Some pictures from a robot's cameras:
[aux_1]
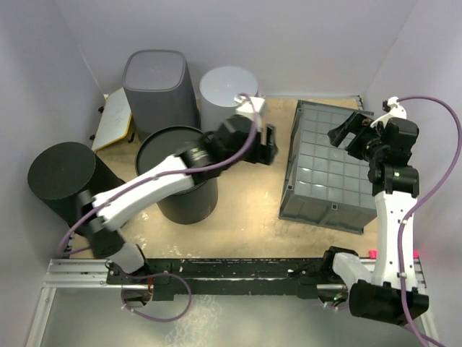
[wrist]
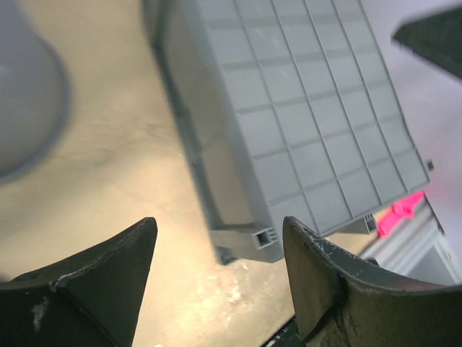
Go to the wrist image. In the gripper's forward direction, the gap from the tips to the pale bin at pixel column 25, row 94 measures 14.4 centimetres.
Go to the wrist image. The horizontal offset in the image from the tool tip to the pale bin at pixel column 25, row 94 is 18.0 centimetres to the left.
